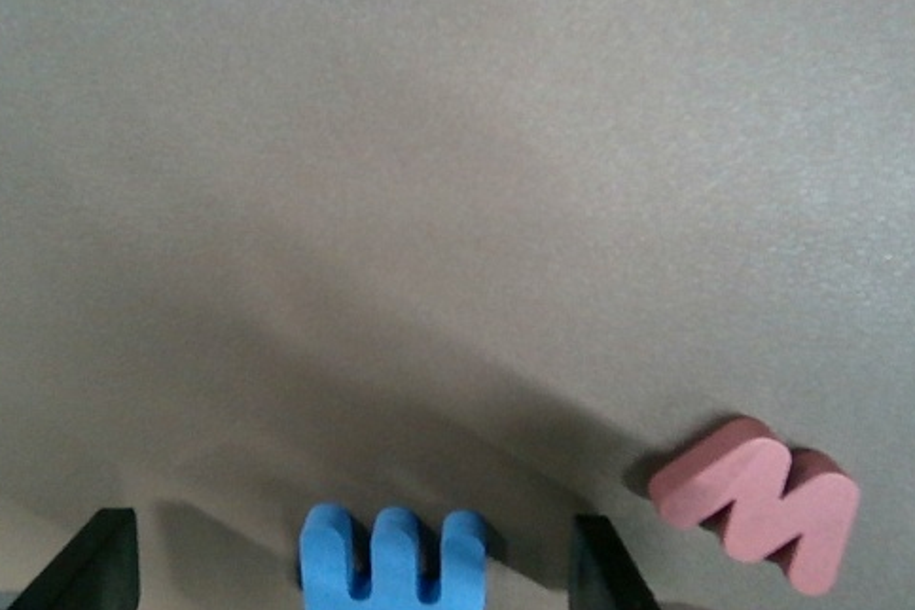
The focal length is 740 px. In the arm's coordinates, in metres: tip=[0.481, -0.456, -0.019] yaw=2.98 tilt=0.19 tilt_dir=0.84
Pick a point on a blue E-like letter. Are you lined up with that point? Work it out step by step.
Blue E-like letter: pixel (393, 571)
Where the gripper would land: (355, 551)
Error right in the image ≈ 0.011 m
Error up in the image ≈ 0.008 m (measured in the arm's xy plane; from this camera angle, the point appears below the landing spot)
Image right, in the arm's axes = (cos(yaw), sin(yaw)) = (cos(2.98), sin(2.98)) = (-0.987, 0.161)
Image up, in the arm's axes = (-sin(yaw), cos(yaw)) = (-0.161, -0.987)
Move = error right · image right + error up · image up = 0.011 · (-0.987, 0.161) + 0.008 · (-0.161, -0.987) = (-0.012, -0.006) m
New position = tip + move = (0.481, -0.456) + (-0.012, -0.006) = (0.469, -0.462) m
Length of the move = √((-0.012)² + (-0.006)²) = 0.013 m
Lined up (within 0.02 m)? 0.013 < 0.02, so yes
